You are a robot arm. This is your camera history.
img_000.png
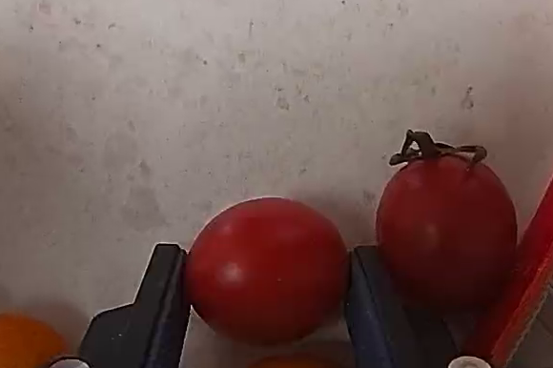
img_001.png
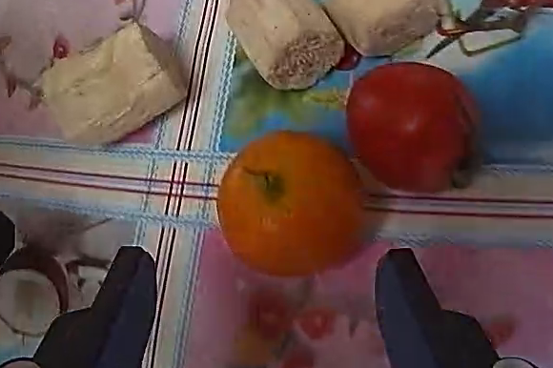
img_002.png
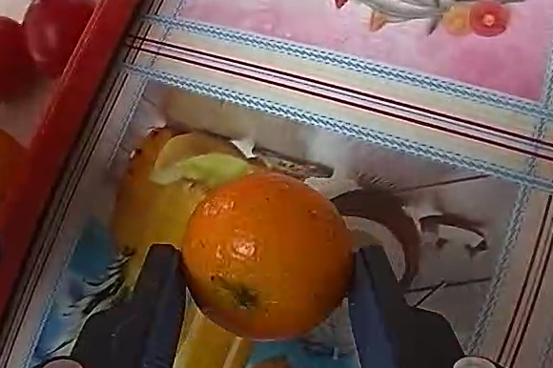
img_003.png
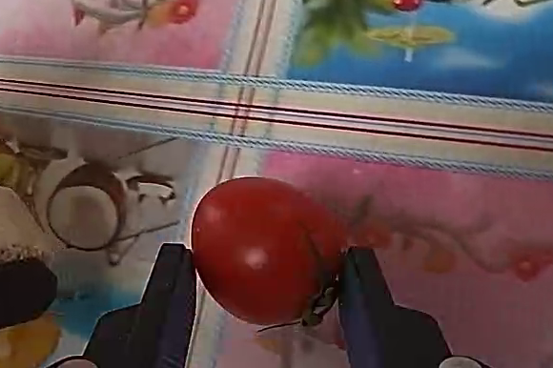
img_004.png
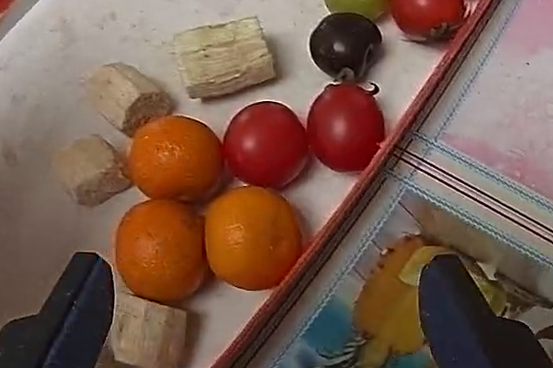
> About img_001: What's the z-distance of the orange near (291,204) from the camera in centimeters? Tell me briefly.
Looks like 12.7cm.
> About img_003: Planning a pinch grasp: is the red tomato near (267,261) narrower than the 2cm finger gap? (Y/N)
N
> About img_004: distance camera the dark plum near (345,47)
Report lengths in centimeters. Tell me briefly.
That's 22.6cm.
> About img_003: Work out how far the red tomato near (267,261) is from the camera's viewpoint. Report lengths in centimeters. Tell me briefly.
Estimated at 11.0cm.
